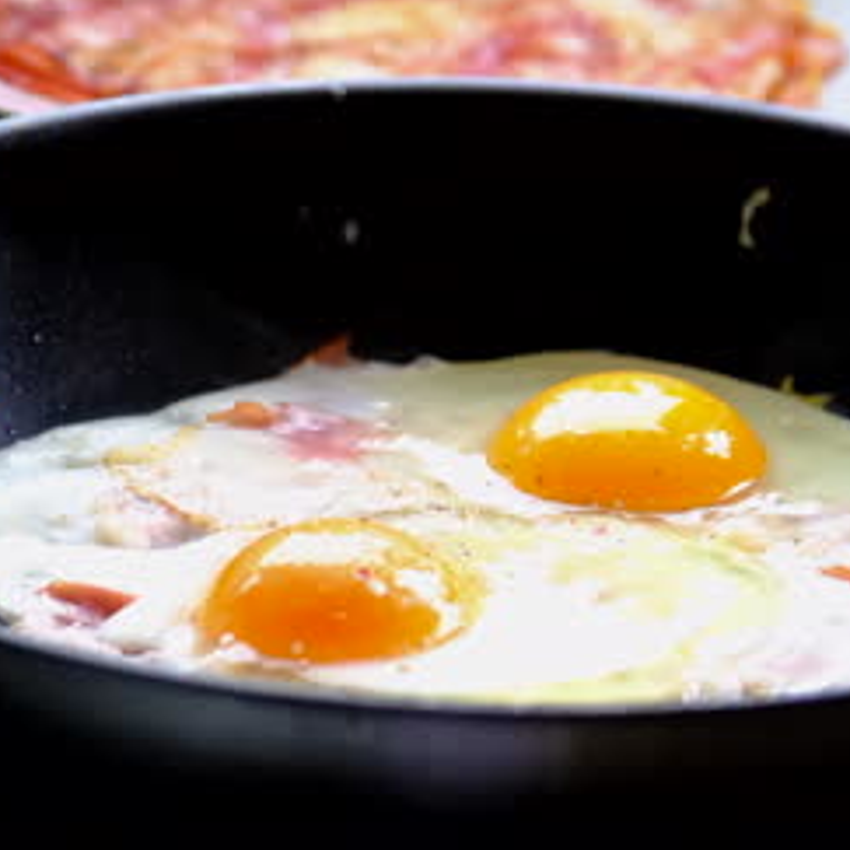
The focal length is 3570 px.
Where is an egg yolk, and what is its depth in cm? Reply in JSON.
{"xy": [337, 596], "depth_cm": 50.8}
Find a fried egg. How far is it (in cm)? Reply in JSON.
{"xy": [505, 533], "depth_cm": 54.4}
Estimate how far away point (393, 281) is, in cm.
62.6
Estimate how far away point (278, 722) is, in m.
0.433
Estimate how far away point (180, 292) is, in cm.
61.6
